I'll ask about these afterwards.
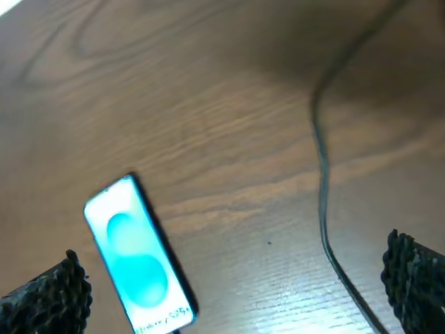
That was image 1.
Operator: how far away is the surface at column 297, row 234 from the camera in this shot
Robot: 26.3cm
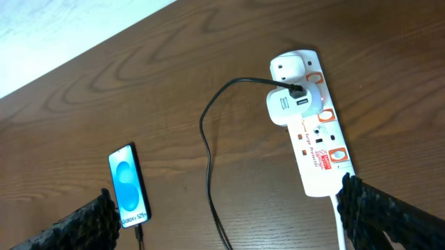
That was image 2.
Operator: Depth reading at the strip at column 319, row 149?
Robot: 29.8cm
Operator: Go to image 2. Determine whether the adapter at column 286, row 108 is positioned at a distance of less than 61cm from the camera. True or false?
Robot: true
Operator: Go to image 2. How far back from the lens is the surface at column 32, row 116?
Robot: 66.0cm
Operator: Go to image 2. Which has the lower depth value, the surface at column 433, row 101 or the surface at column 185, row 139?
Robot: the surface at column 433, row 101
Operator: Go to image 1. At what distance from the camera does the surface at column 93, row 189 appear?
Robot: 33.8cm
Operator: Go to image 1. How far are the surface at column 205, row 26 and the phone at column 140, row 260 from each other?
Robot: 24.5cm
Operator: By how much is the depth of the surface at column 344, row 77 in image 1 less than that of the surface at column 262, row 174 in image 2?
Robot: 9.6cm
